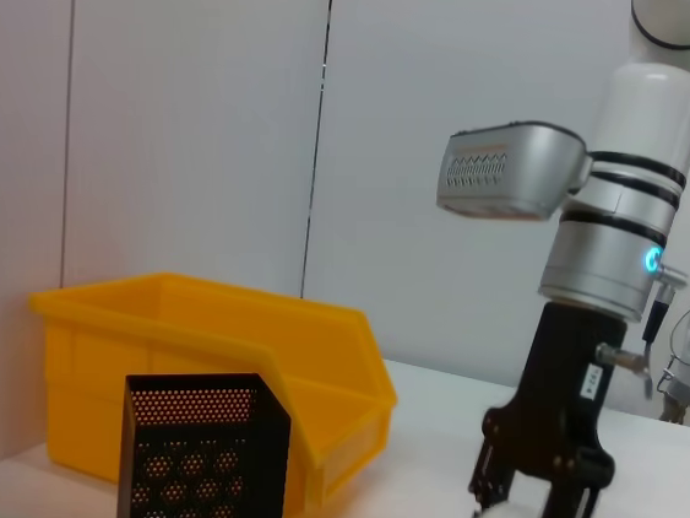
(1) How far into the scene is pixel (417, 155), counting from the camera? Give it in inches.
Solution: about 34.2 in
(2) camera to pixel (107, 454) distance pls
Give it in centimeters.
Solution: about 49.6 cm
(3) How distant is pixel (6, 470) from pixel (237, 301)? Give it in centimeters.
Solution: about 19.6 cm
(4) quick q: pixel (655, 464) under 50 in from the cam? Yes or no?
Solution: yes
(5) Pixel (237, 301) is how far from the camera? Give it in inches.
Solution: about 23.0 in
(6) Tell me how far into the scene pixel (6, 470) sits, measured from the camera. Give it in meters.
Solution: about 0.505 m
